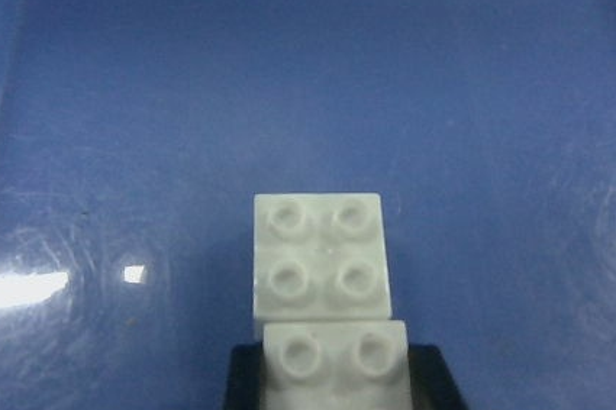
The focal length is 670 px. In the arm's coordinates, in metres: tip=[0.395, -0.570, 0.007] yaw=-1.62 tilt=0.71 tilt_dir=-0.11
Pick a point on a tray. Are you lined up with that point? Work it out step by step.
Tray: at (158, 22)
Going straight down, the gripper lands at: (335, 387)
Error right in the picture ≈ -0.053 m
Error up in the picture ≈ 0.119 m
Picture right, in the arm's axes = (cos(yaw), sin(yaw)) = (cos(-1.62), sin(-1.62)) = (-0.049, -0.999)
Picture up, in the arm's axes = (-sin(yaw), cos(yaw)) = (0.999, -0.049)
Move = error right × picture right + error up × picture up = -0.053 × (-0.049, -0.999) + 0.119 × (0.999, -0.049) = (0.121, 0.047) m
New position = tip + move = (0.395, -0.570) + (0.121, 0.047) = (0.516, -0.523) m
Length of the move = √(0.121² + 0.047²) = 0.130 m
Lined up (within 0.02 m)? 0.130 ≥ 0.02, so no
